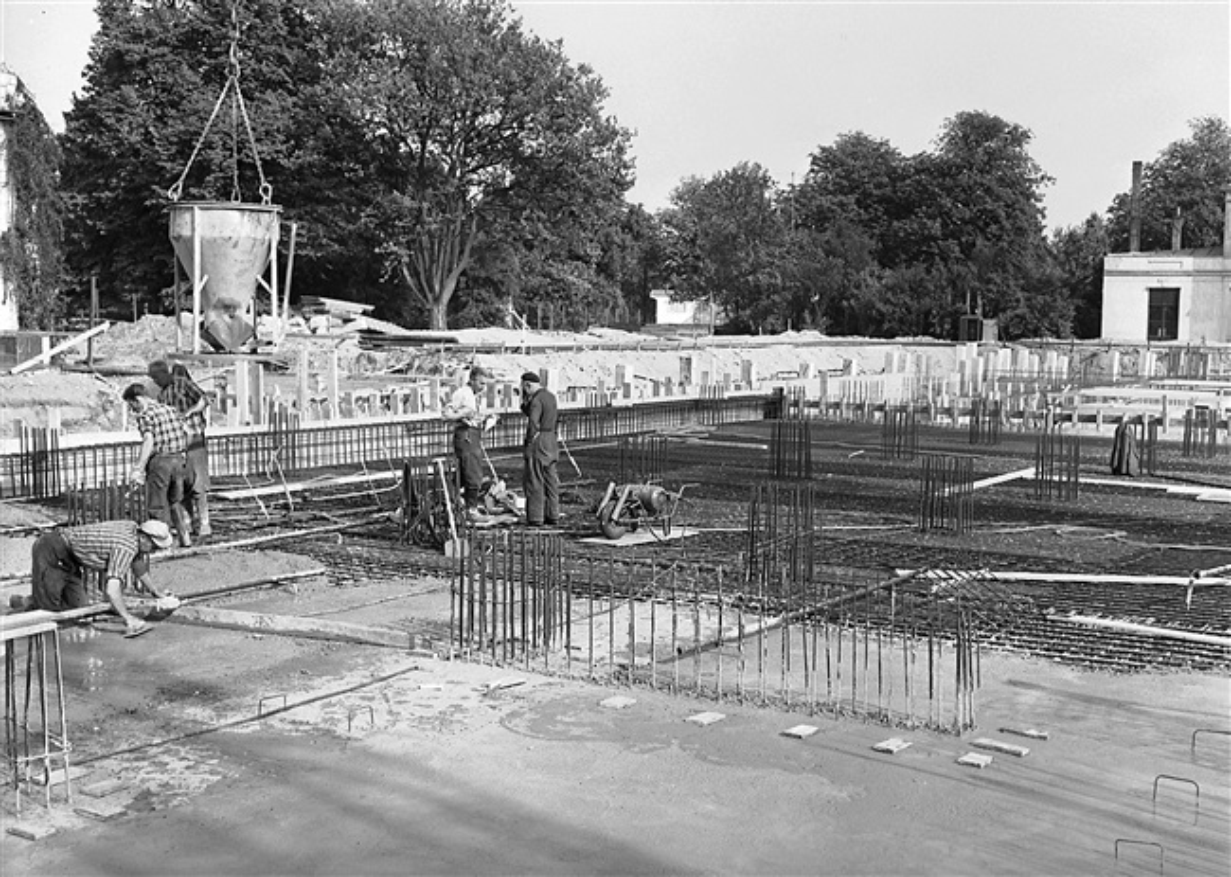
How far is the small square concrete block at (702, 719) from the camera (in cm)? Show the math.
Edges: (684, 721), (725, 715)
True span ≈ 21.5 cm
Span in pixels = √((725 - 684)² + (721 - 715)²) = 41 px
Focal length ≈ 1450 px
Depth = focal length · true span / span in pixels = 1450 · 21.5 / 41 = 760.4 cm
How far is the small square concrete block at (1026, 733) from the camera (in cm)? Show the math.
Edges: (998, 729), (1049, 736)
True span ≈ 25.5 cm
Span in pixels = √((1049 - 998)² + (736 - 729)²) = 51 px
Depth = focal length · true span / span in pixels = 1450 · 25.5 / 51 = 725.0 cm
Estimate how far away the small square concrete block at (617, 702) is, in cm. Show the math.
Edges: (599, 702), (636, 702)
True span ≈ 19.9 cm
Span in pixels = 636 - 599 = 37 px
Depth = focal length · true span / span in pixels = 1450 · 19.9 / 37 = 779.9 cm
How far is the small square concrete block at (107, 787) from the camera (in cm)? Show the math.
Edges: (82, 793), (125, 781)
True span ≈ 19.8 cm
Span in pixels = √((125 - 82)² + (793 - 781)²) = 45 px
Depth = focal length · true span / span in pixels = 1450 · 19.8 / 45 = 638.0 cm
